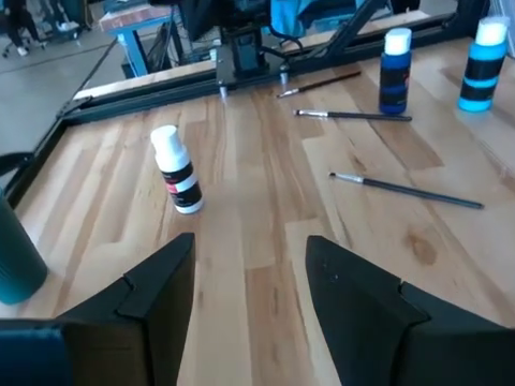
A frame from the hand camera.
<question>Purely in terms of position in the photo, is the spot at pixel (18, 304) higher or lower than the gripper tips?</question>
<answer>lower</answer>
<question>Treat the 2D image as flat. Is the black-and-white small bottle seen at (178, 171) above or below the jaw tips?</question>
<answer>above</answer>
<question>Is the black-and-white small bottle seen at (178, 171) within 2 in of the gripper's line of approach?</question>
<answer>no</answer>
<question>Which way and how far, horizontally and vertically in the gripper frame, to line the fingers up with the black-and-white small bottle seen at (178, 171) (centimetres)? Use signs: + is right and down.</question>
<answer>-5.5, 4.3</answer>
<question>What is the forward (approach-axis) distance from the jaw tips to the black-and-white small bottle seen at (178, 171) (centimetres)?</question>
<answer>24.9</answer>
